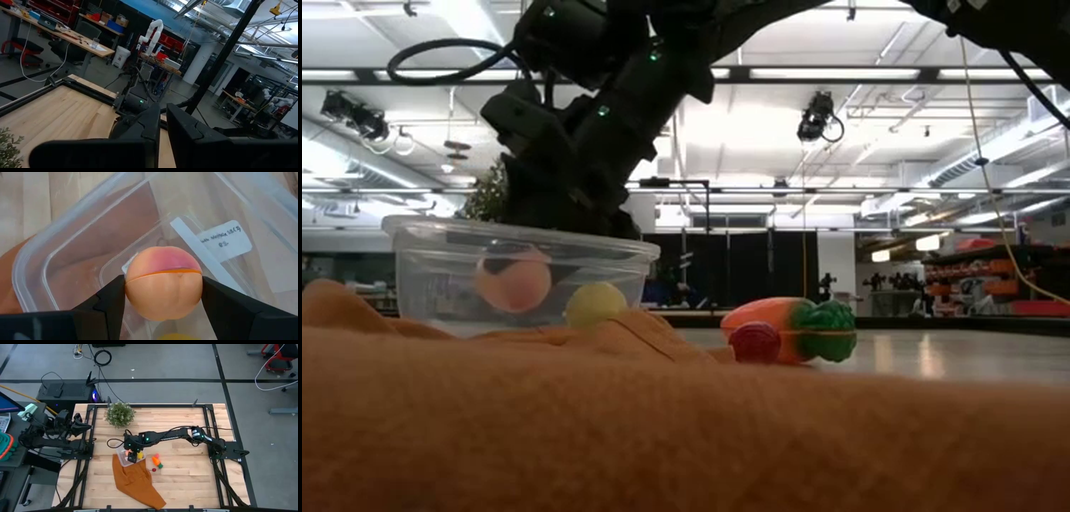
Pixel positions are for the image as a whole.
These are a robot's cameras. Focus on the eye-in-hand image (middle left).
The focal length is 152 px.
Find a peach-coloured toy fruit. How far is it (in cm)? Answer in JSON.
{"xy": [163, 281], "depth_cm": 8.3}
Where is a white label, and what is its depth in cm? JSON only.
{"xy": [223, 241], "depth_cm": 15.3}
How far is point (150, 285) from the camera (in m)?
0.08
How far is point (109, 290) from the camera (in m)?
0.08
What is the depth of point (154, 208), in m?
0.17
